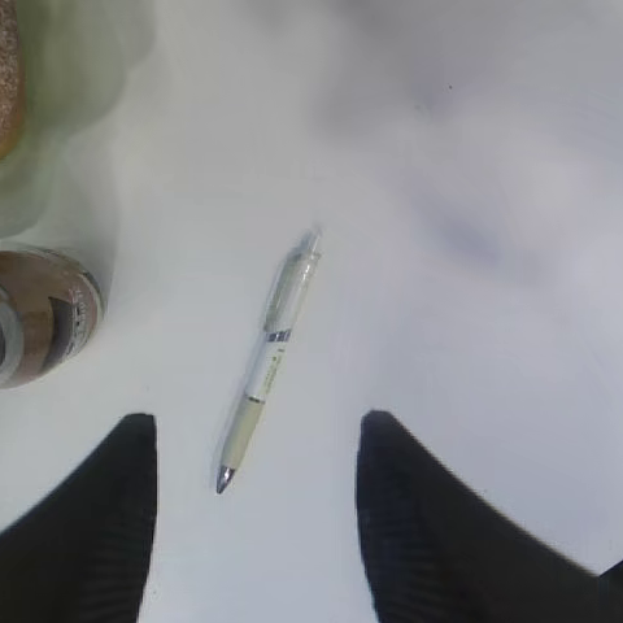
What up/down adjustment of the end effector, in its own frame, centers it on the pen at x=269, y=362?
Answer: 8.2 cm down
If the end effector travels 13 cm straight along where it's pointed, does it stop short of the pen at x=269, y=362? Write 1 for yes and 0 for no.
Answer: 1
